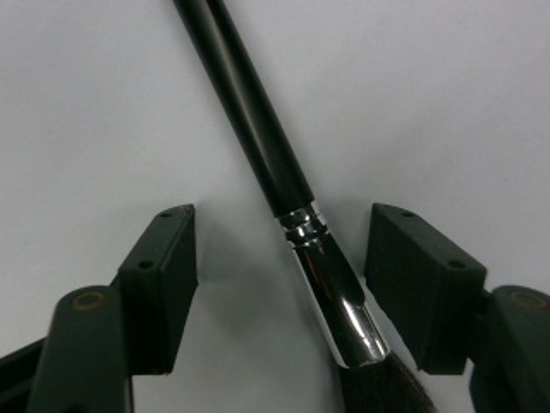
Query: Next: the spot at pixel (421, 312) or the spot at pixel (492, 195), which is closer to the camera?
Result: The spot at pixel (421, 312) is nearer the lens.
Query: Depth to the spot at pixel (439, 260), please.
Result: Approximately 0.069 m.
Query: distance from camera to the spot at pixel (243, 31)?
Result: Close to 0.105 m.
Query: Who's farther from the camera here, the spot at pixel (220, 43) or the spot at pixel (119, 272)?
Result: I think the spot at pixel (220, 43).
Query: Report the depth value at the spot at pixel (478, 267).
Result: I'd say 0.067 m.
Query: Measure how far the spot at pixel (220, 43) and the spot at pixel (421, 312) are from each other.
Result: approx 0.080 m
